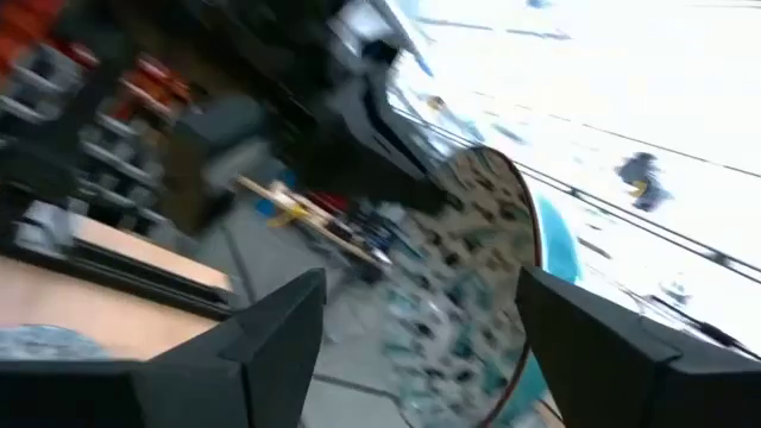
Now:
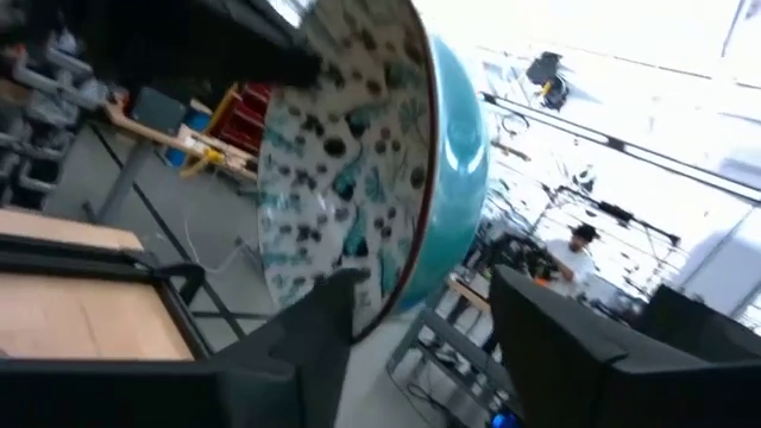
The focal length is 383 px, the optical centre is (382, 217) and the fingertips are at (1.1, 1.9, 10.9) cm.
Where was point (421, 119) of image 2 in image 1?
[528, 247]
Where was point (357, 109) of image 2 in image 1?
[474, 232]
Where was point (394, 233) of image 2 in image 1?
[499, 343]
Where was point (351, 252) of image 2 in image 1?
[460, 353]
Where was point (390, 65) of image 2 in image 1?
[504, 204]
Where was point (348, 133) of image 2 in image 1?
[465, 250]
